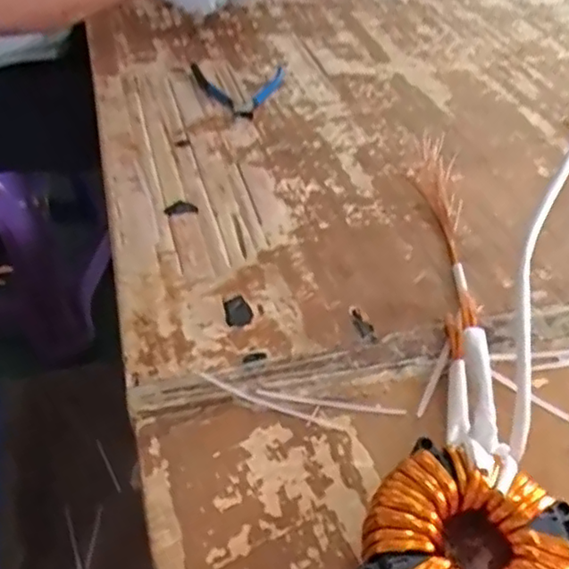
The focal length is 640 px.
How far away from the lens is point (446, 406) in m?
0.477

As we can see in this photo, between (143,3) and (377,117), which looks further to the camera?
(143,3)

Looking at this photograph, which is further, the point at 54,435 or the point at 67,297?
the point at 67,297

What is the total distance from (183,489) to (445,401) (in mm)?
202

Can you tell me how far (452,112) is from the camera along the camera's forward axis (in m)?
0.829

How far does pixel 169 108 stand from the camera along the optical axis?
817mm

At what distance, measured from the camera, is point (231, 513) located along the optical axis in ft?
1.362

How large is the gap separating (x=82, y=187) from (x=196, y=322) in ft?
2.892

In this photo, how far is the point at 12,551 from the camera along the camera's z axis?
939 mm

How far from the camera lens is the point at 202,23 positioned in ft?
3.368

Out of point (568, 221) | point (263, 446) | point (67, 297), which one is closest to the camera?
point (263, 446)

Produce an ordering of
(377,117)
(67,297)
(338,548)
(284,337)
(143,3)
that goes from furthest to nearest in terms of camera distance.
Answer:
(67,297) > (143,3) > (377,117) > (284,337) > (338,548)

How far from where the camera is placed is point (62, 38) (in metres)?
1.022

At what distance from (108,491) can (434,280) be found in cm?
69.4

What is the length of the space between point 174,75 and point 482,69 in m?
0.444

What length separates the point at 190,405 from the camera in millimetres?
473

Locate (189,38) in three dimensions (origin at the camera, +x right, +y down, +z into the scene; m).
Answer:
(-0.144, -0.373, 0.983)

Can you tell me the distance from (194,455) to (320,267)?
0.219 m

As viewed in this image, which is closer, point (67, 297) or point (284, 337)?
point (284, 337)

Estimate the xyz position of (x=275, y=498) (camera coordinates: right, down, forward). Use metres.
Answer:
(-0.006, 0.142, 0.424)

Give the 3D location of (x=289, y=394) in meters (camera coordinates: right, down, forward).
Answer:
(0.004, 0.083, 0.483)

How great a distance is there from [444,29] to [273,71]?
13.12 inches

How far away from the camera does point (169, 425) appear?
46.2cm
